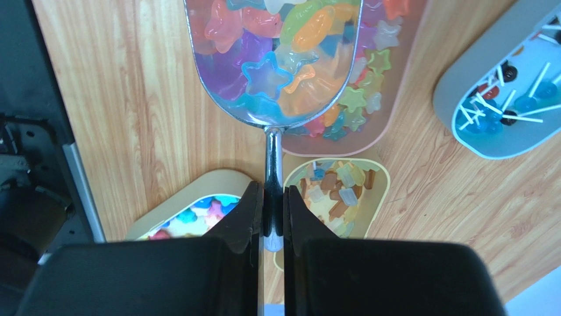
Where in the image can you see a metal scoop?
(273, 59)

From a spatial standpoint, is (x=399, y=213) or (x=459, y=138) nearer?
(x=459, y=138)

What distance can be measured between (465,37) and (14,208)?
0.419 meters

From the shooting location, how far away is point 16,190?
0.886 feet

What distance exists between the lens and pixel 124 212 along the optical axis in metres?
0.333

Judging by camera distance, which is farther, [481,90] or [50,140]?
[50,140]

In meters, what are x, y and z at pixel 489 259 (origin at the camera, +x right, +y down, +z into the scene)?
(0.338, 0.162, 0.444)

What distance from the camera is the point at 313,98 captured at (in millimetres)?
122

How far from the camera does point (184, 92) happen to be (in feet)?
0.802

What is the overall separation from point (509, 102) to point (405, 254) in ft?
1.028

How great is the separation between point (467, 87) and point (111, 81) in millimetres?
283

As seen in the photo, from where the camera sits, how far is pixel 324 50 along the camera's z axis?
11.5 cm

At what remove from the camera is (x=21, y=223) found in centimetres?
24.9

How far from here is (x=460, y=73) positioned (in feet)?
0.733

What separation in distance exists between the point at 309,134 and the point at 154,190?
184 millimetres

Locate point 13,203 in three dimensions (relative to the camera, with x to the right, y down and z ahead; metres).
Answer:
(-0.241, 0.043, 0.256)

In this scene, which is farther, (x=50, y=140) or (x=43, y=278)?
(x=50, y=140)

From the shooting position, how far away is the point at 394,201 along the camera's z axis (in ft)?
1.141
